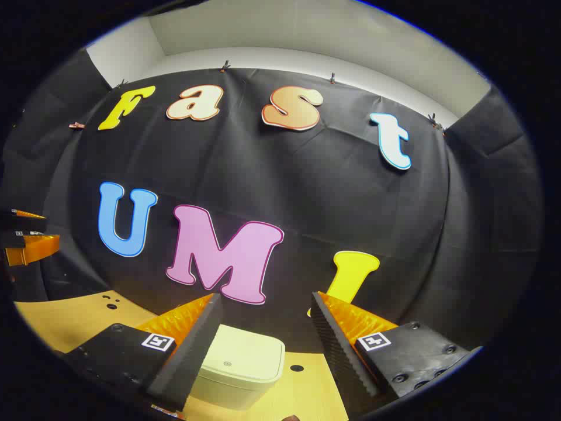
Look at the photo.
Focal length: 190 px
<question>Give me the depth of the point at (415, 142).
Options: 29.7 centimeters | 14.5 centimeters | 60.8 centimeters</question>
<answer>60.8 centimeters</answer>
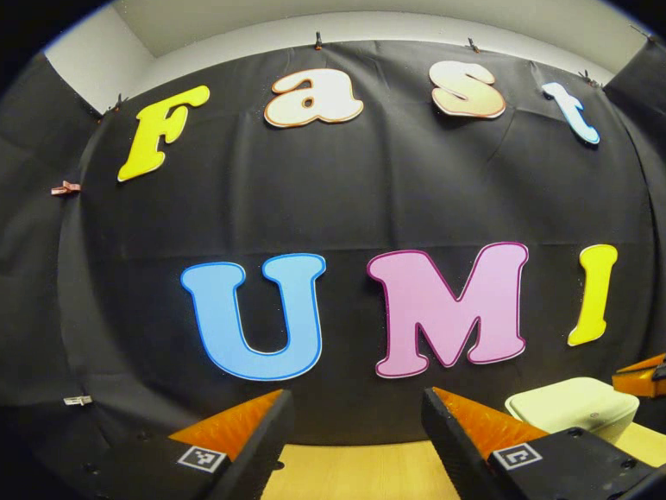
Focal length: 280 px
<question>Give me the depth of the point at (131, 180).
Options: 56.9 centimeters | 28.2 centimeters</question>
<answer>56.9 centimeters</answer>
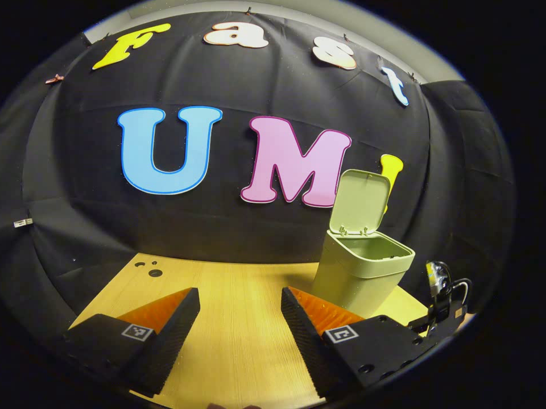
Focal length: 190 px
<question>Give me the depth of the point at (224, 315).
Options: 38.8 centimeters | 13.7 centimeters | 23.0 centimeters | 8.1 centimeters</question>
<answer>38.8 centimeters</answer>
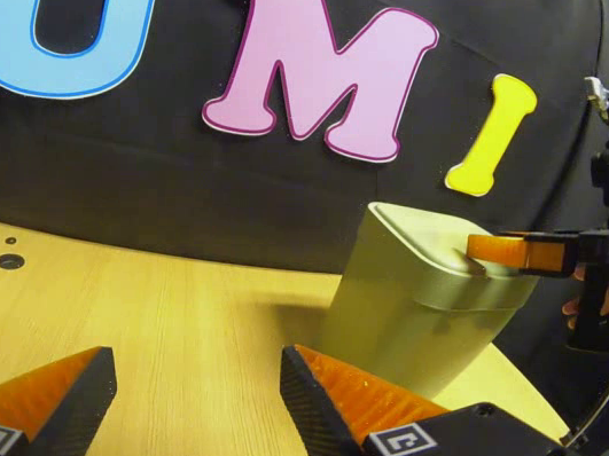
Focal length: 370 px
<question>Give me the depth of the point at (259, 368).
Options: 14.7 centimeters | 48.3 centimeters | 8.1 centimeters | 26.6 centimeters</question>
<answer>48.3 centimeters</answer>
